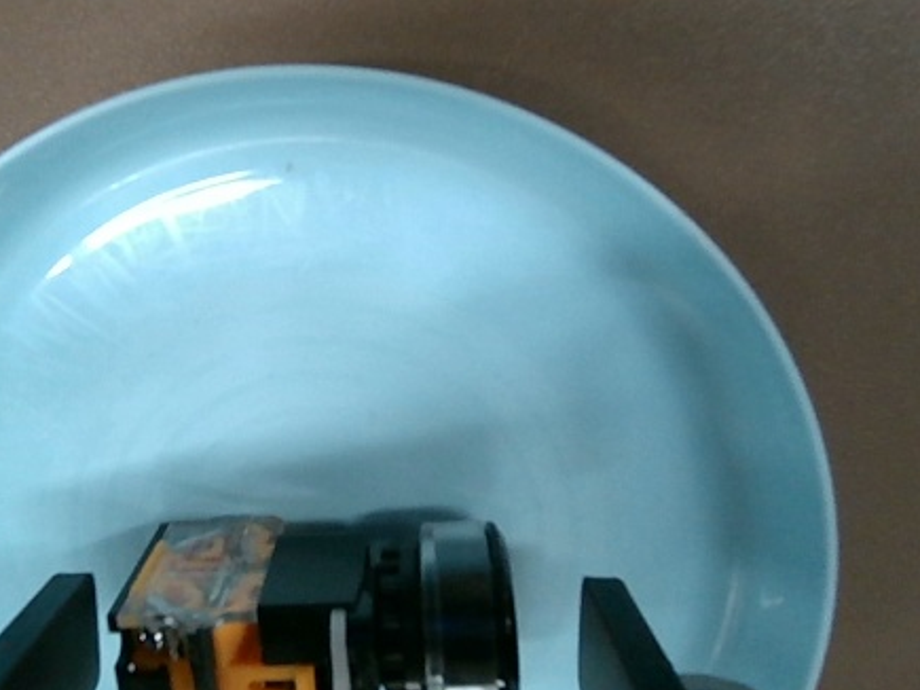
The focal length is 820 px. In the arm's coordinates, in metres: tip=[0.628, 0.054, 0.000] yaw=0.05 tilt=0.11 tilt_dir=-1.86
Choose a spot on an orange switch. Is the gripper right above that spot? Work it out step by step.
Orange switch: pixel (307, 642)
Going straight down, the gripper lands at: (338, 621)
Offset right in the image ≈ -0.002 m
Offset up in the image ≈ 0.015 m (measured parallel to the ground, though from here the point appears below the landing spot)
Image right, in the arm's axes = (cos(yaw), sin(yaw)) = (cos(0.05), sin(0.05)) = (0.999, 0.050)
Image up, in the arm's axes = (-sin(yaw), cos(yaw)) = (-0.050, 0.999)
Move = offset right × image right + offset up × image up = -0.002 × (0.999, 0.050) + 0.015 × (-0.050, 0.999) = (-0.003, 0.015) m
New position = tip + move = (0.628, 0.054) + (-0.003, 0.015) = (0.625, 0.069) m
Distance to move = √((-0.003)² + 0.015²) = 0.015 m
Lined up (within 0.02 m)? 0.015 < 0.02, so yes
